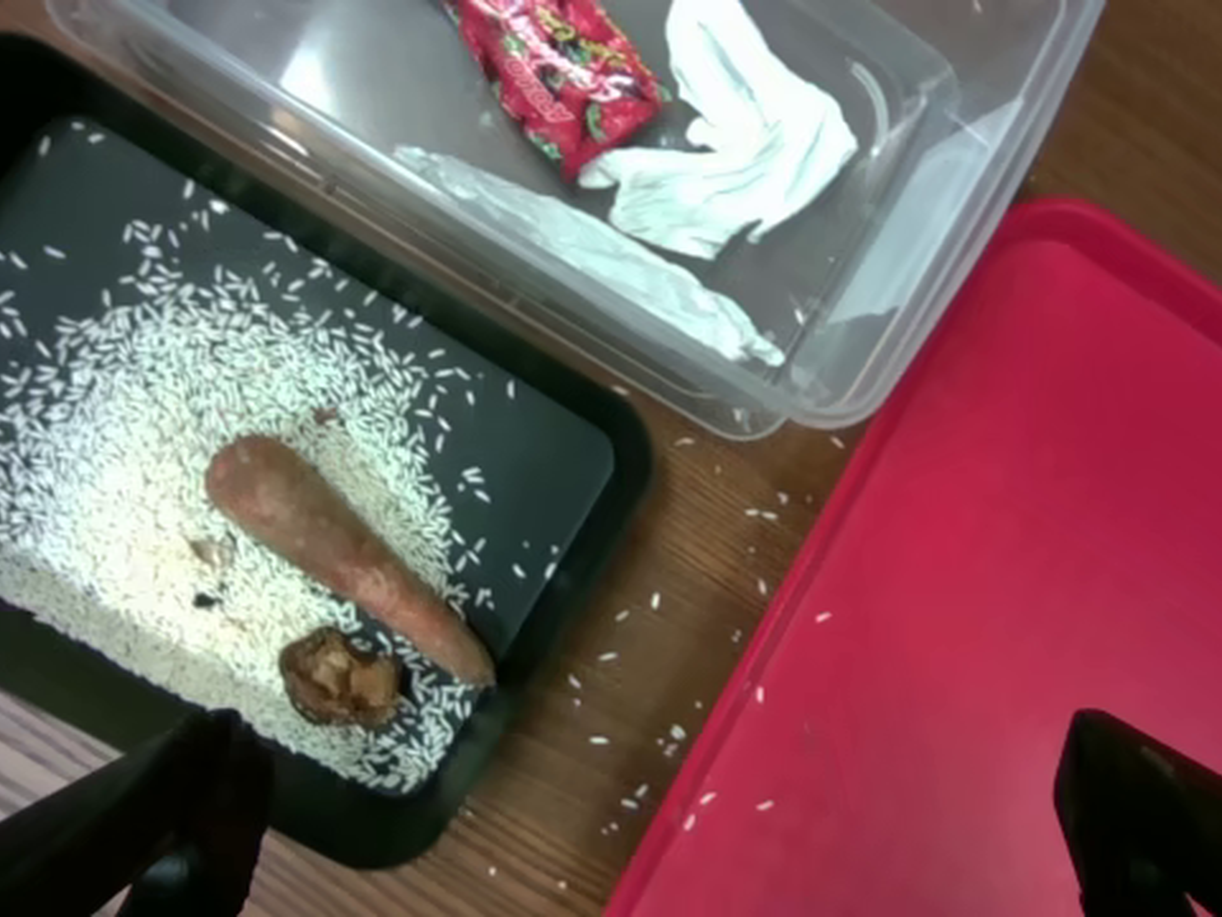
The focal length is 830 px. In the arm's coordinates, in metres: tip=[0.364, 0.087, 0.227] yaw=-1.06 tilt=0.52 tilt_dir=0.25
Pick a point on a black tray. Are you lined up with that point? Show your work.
Black tray: at (3, 87)
Going straight down, the gripper lands at: (574, 571)
Offset right in the image ≈ -0.205 m
Offset up in the image ≈ 0.172 m
Image right, in the arm's axes = (cos(yaw), sin(yaw)) = (cos(-1.06), sin(-1.06)) = (0.489, -0.872)
Image up, in the arm's axes = (-sin(yaw), cos(yaw)) = (0.872, 0.489)
Move = offset right × image right + offset up × image up = -0.205 × (0.489, -0.872) + 0.172 × (0.872, 0.489) = (0.050, 0.263) m
New position = tip + move = (0.364, 0.087) + (0.050, 0.263) = (0.414, 0.350) m
Distance to move = √(0.050² + 0.263²) = 0.268 m
Lined up (within 0.02 m)? 0.268 ≥ 0.02, so no
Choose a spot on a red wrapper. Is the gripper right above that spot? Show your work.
Red wrapper: at (574, 85)
Going straight down, the gripper lands at: (574, 571)
Offset right in the image ≈ -0.004 m
Offset up in the image ≈ 0.185 m
Image right, in the arm's axes = (cos(yaw), sin(yaw)) = (cos(-1.06), sin(-1.06)) = (0.489, -0.872)
Image up, in the arm's axes = (-sin(yaw), cos(yaw)) = (0.872, 0.489)
Move = offset right × image right + offset up × image up = -0.004 × (0.489, -0.872) + 0.185 × (0.872, 0.489) = (0.159, 0.094) m
New position = tip + move = (0.364, 0.087) + (0.159, 0.094) = (0.523, 0.181) m
Distance to move = √(0.159² + 0.094²) = 0.185 m
Lined up (within 0.02 m)? 0.185 ≥ 0.02, so no
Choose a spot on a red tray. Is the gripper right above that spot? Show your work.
Red tray: at (1146, 526)
Going straight down, the gripper lands at: (574, 571)
Offset right in the image ≈ 0.253 m
Offset up in the image ≈ 0.018 m
Image right, in the arm's axes = (cos(yaw), sin(yaw)) = (cos(-1.06), sin(-1.06)) = (0.489, -0.872)
Image up, in the arm's axes = (-sin(yaw), cos(yaw)) = (0.872, 0.489)
Move = offset right × image right + offset up × image up = 0.253 × (0.489, -0.872) + 0.018 × (0.872, 0.489) = (0.139, -0.212) m
New position = tip + move = (0.364, 0.087) + (0.139, -0.212) = (0.503, -0.125) m
Distance to move = √(0.139² + (-0.212)²) = 0.254 m
Lined up (within 0.02 m)? 0.254 ≥ 0.02, so no
